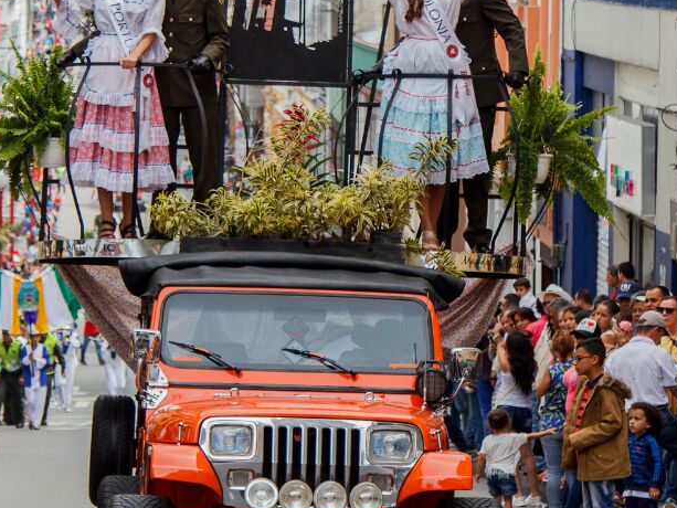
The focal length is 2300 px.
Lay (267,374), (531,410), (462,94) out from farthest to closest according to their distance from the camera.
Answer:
(531,410)
(462,94)
(267,374)

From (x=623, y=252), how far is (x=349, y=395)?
2143 centimetres

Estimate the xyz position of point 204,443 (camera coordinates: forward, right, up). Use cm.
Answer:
(1201, -70, -98)

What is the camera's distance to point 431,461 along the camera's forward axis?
12.1m

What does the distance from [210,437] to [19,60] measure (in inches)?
191

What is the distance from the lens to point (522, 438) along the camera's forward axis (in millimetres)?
18463

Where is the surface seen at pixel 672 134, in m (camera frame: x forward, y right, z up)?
(29.85, 4.28, 1.54)

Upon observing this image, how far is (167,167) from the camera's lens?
50.8 ft

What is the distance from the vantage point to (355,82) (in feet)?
48.7

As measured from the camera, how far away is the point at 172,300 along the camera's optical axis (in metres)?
12.8

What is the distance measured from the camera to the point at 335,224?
45.0 ft

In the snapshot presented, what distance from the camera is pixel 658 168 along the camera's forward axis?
3061cm

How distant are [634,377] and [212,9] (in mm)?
4074

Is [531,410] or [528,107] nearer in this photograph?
[528,107]

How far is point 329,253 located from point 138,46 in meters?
2.50

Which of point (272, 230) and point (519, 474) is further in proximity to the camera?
point (519, 474)

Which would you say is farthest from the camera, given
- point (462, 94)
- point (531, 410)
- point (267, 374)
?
point (531, 410)

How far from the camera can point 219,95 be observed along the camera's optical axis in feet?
50.9

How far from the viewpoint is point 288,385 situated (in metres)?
12.5

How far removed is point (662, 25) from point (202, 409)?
736 inches

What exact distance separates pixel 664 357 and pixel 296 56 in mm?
3531

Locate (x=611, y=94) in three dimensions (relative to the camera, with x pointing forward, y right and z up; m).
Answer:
(33.92, 3.99, 2.34)
